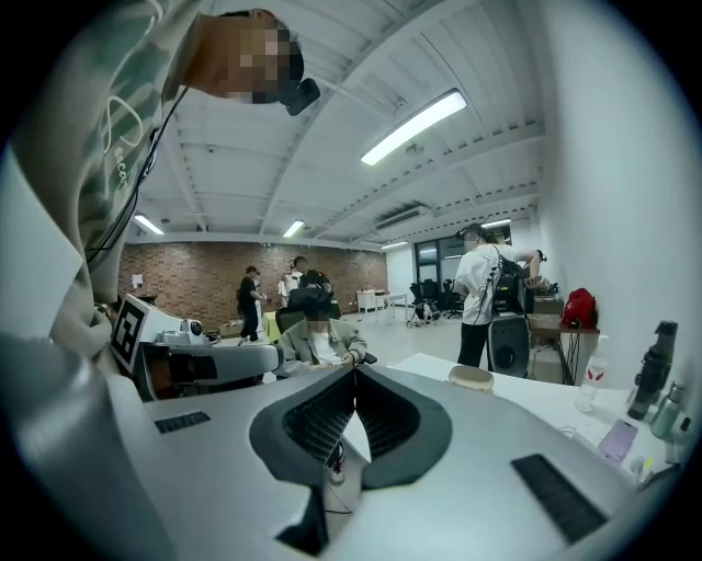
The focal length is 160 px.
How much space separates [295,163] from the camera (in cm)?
181.1

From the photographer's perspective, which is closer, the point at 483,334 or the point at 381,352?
the point at 483,334

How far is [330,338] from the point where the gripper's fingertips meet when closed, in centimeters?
110.9

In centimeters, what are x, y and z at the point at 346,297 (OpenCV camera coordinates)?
(-31.5, 34.5, 522.4)

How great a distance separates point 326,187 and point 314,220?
4.799ft

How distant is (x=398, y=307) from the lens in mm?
5527

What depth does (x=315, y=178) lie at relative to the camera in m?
2.380

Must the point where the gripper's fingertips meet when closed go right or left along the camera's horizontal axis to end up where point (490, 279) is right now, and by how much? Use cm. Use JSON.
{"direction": "right", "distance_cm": 98.4}

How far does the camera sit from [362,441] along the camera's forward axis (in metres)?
0.338

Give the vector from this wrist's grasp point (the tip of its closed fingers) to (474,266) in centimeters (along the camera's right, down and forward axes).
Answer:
(89.3, -20.3, 97.9)

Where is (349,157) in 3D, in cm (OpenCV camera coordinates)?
(-9.4, -181.9, 197.8)

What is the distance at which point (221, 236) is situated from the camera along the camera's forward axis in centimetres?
355.4

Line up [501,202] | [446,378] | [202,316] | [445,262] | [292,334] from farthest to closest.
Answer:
[445,262]
[202,316]
[501,202]
[292,334]
[446,378]

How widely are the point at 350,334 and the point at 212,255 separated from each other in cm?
443.7

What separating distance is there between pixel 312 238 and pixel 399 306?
11.867 feet

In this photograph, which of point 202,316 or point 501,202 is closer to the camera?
point 501,202

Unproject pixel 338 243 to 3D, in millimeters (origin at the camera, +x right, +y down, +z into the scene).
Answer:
(-549, -1336, 5047)

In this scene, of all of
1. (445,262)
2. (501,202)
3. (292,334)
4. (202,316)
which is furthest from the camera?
(445,262)

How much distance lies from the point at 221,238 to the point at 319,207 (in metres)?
2.780

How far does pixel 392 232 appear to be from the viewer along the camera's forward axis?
4.757 meters

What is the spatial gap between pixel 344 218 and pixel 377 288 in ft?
8.389

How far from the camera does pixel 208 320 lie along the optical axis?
3.353m

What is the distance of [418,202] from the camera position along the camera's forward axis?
3.364m

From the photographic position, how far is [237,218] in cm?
328.9

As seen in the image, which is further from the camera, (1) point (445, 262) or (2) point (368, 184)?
(1) point (445, 262)

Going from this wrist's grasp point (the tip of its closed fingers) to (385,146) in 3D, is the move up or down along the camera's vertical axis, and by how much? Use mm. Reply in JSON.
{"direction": "up", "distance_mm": 1477}

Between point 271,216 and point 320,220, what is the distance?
4.100ft
